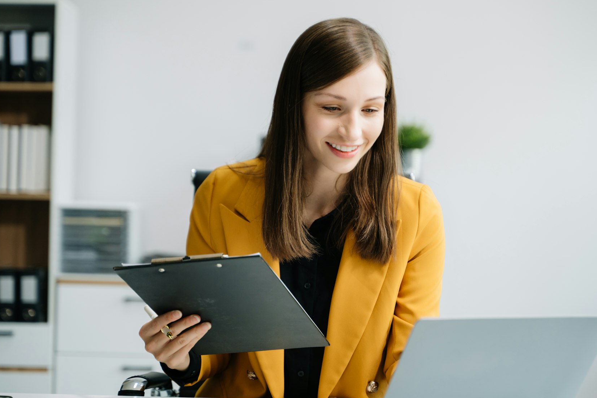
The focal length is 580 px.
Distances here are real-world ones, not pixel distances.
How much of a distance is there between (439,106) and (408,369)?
7.81 feet

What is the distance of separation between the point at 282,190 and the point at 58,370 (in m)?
1.81

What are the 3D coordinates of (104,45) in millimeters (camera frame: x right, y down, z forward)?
(-983, -782, 2986)

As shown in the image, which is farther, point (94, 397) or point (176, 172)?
point (176, 172)

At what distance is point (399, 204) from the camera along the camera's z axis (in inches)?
51.8

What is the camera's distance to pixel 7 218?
292cm

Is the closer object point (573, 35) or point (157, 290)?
point (157, 290)

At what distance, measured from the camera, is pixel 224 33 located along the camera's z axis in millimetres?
2974

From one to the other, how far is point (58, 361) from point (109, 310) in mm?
323

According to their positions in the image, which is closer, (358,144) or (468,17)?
(358,144)

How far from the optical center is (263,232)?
1.27 m

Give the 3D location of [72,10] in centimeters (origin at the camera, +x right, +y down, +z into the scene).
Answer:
(-109, -91, 285)

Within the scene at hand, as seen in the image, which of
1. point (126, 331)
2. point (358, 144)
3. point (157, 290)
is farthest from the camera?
point (126, 331)

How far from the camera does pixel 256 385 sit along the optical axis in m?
1.23

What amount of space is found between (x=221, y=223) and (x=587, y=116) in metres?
2.26

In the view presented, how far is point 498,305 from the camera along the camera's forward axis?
2.87 meters

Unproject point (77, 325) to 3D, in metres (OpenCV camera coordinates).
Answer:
(-0.97, 0.56, 2.57)

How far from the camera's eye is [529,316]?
720 mm

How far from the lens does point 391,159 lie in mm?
1334

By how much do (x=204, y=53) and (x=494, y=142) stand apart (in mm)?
1538

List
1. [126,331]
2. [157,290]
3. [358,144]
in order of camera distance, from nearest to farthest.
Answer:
[157,290] < [358,144] < [126,331]

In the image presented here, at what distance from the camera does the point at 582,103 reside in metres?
2.85

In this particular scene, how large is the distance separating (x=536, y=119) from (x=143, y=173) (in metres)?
2.00
